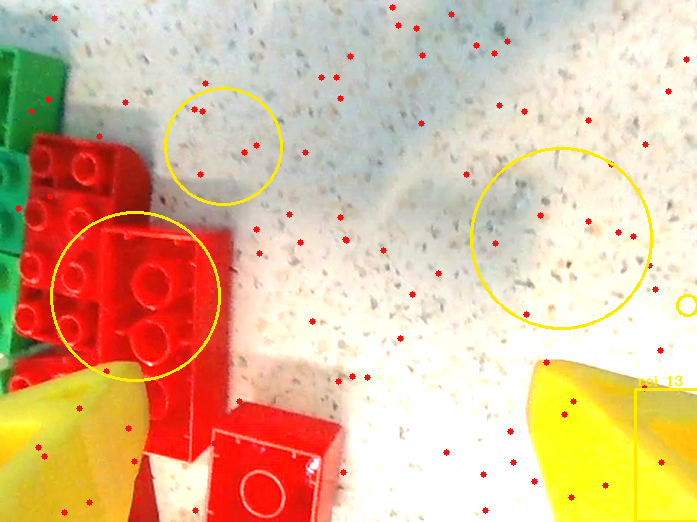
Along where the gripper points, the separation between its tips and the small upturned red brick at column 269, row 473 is 3.0 centimetres.
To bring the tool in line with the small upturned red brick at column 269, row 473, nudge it left.
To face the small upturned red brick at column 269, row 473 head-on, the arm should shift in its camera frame down.
